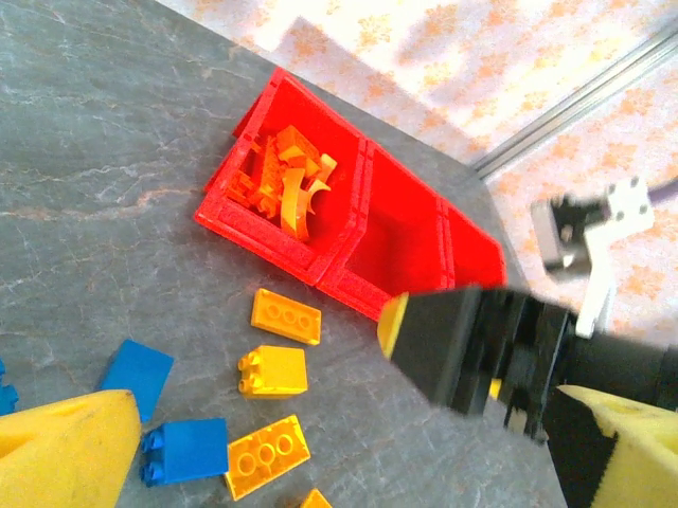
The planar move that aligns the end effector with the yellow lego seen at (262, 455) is 52 mm left and 174 mm down.
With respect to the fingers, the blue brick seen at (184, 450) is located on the left.
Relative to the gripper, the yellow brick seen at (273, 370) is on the left.
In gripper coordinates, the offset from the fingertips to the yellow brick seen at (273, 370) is 47 mm left, 136 mm down and 166 mm forward.
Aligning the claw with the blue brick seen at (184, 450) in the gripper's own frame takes 89 mm left and 134 mm down.
